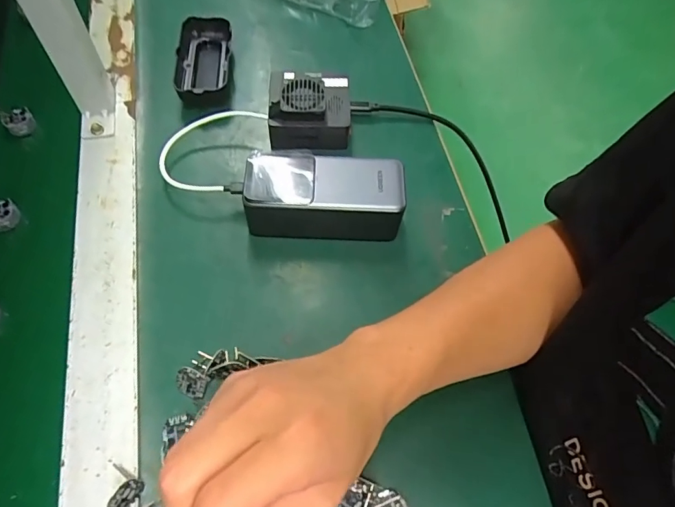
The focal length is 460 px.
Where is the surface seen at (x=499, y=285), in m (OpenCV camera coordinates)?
(0.108, 0.021, 0.308)

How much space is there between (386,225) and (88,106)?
301mm

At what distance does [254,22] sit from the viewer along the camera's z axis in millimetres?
521

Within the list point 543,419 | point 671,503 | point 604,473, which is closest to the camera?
point 671,503

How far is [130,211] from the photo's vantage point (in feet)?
1.321

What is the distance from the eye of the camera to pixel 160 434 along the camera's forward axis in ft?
1.061

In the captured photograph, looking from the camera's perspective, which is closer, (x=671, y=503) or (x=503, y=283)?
(x=671, y=503)

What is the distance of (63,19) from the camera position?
1.195ft

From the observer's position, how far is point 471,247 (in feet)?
1.339

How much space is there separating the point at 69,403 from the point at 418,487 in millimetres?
254

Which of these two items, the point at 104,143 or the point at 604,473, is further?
the point at 104,143

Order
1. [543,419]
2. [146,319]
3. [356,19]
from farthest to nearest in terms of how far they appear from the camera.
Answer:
[356,19] > [146,319] > [543,419]

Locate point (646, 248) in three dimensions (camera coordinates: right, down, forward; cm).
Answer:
(16.9, -0.3, 25.5)

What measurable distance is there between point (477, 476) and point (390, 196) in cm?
21.7

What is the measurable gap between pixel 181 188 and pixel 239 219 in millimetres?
57

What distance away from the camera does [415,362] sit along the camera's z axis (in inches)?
10.72

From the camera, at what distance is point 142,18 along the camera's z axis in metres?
0.502

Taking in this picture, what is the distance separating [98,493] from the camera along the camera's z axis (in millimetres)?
303

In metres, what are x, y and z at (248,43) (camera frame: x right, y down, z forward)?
(-0.095, -0.224, 0.494)

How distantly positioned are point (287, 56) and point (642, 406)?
0.445m

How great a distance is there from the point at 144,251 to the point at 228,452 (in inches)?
9.53

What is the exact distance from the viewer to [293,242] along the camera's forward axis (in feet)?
1.309

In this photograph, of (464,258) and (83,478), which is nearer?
(83,478)
